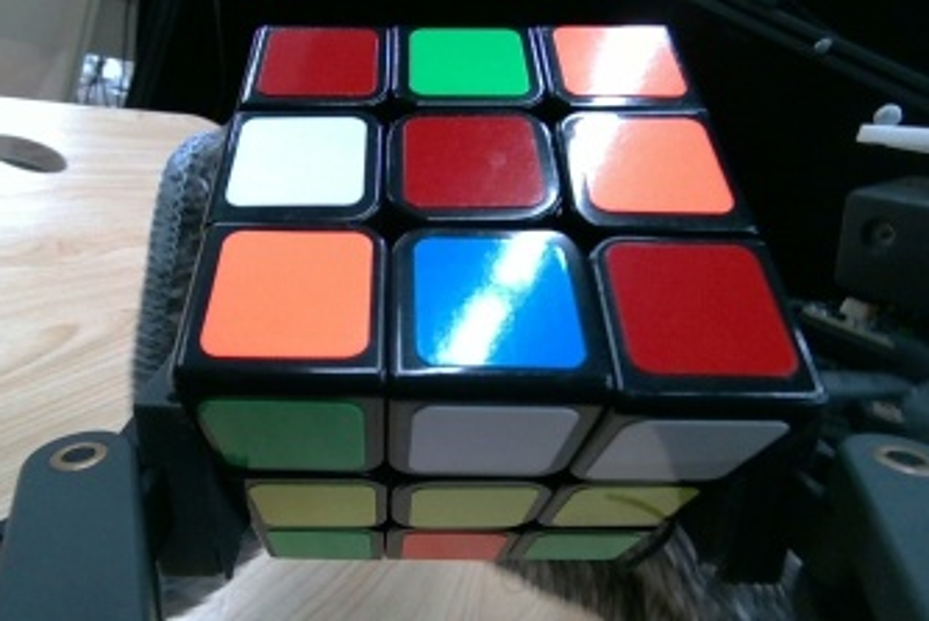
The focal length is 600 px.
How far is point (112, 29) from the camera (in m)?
1.65
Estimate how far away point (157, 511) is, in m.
0.07
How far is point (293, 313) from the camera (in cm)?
6.6
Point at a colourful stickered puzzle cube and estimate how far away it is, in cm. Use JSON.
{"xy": [493, 363], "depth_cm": 6.3}
